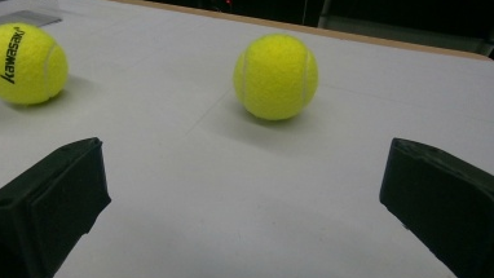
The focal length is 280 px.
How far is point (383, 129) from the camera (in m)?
0.23
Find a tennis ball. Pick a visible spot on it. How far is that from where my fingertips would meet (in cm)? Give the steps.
Where the fingertips would meet: pixel (241, 161), depth ~ 11.2 cm
Tennis ball: pixel (276, 76), depth ~ 19.2 cm
Forward = object depth - fingertip depth = 19.2 - 11.2 = 8.0 cm
Right of the fingertips ~ 3.0 cm
Down from the fingertips ~ -5.2 cm
Distance = sqrt(forward**2 + right**2 + down**2) = sqrt(8.0**2 + 3.0**2 + (-5.2)**2) = 10.0 cm
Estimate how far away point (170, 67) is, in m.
0.31
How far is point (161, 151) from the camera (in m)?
0.20
